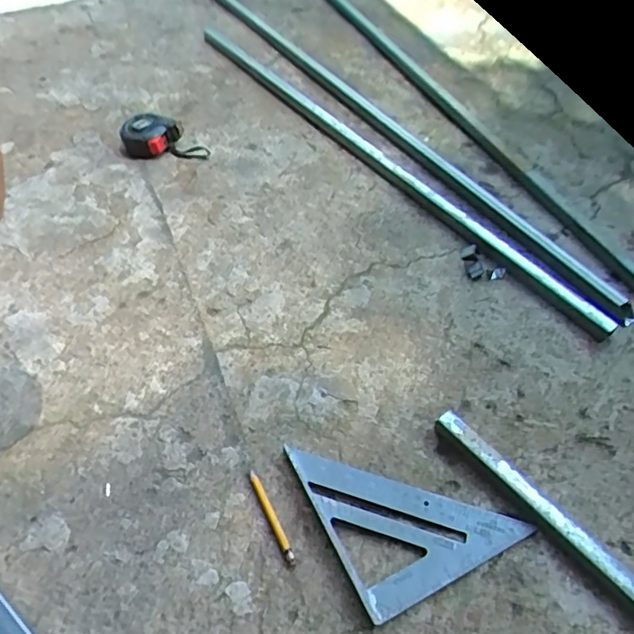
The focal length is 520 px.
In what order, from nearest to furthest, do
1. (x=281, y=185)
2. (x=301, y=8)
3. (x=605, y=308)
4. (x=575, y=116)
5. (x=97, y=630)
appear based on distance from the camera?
(x=97, y=630)
(x=605, y=308)
(x=281, y=185)
(x=575, y=116)
(x=301, y=8)

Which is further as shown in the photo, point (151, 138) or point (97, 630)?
point (151, 138)

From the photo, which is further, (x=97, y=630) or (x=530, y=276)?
(x=530, y=276)

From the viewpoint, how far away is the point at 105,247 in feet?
2.39

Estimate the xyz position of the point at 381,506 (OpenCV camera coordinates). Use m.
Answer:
(0.061, 0.181, 0.502)

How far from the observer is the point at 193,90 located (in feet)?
3.23

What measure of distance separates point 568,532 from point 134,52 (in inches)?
44.19

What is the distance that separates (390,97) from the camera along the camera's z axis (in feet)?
3.41

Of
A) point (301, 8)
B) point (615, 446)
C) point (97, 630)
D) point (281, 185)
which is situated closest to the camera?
point (97, 630)

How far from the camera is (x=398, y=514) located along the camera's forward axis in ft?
1.63

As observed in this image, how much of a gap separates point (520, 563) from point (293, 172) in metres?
0.63

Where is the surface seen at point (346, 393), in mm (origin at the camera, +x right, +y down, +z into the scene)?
(33, 86, 591)

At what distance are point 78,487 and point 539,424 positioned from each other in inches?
18.97

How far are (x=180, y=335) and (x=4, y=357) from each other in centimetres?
20.2

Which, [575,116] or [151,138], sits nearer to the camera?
[151,138]

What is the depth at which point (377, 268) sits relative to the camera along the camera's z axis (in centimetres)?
71.6

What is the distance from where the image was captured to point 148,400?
58.0 cm

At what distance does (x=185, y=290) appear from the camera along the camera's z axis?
2.237 feet

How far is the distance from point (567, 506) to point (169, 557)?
382mm

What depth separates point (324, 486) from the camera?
511 millimetres

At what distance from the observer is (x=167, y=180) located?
81.6cm

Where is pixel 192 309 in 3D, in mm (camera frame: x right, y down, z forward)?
(-158, -9, 662)

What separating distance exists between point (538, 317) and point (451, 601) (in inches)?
14.28
